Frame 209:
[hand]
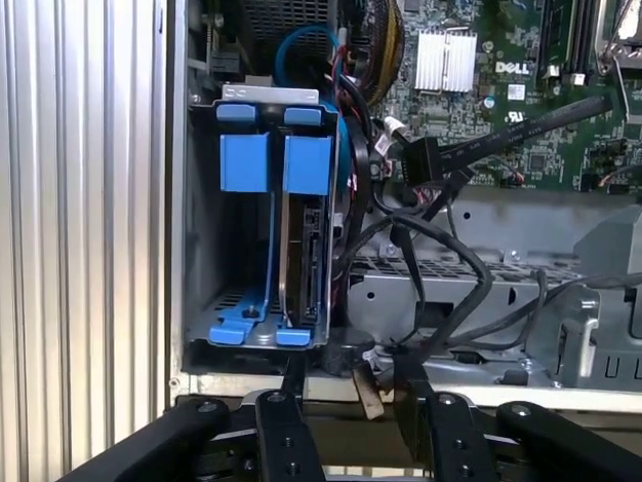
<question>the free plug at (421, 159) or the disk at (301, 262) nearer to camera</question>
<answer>the free plug</answer>
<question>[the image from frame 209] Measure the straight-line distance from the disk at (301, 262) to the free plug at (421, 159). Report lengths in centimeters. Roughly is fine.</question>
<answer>9 centimetres</answer>
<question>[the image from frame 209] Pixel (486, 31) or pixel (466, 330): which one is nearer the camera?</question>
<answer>pixel (466, 330)</answer>
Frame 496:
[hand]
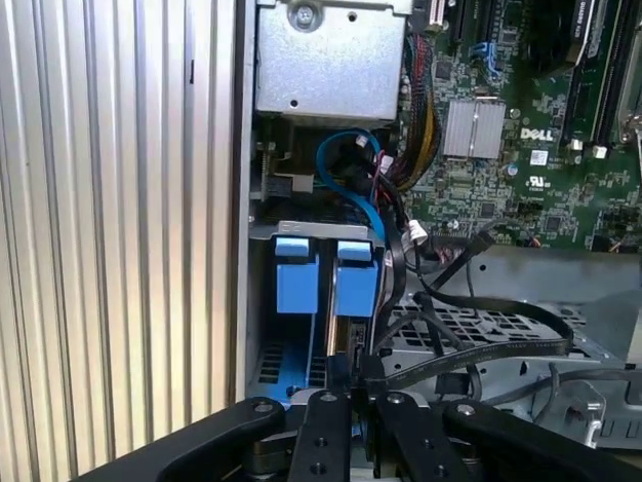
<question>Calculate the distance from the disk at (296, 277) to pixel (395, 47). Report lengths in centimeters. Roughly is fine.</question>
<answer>11 centimetres</answer>
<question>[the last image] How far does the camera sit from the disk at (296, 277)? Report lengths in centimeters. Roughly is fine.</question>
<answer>21 centimetres</answer>
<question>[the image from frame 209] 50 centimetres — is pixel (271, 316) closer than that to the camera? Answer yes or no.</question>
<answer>yes</answer>
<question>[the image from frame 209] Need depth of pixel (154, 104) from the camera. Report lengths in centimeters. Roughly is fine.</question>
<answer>34 centimetres</answer>
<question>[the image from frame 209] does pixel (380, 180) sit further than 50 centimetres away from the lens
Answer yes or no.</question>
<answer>no</answer>
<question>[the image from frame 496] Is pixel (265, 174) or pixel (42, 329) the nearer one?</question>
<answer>pixel (265, 174)</answer>
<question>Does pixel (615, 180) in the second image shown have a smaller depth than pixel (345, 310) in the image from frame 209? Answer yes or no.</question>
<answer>no</answer>
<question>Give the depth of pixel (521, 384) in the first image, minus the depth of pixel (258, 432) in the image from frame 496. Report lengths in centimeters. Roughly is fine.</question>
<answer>9 centimetres</answer>
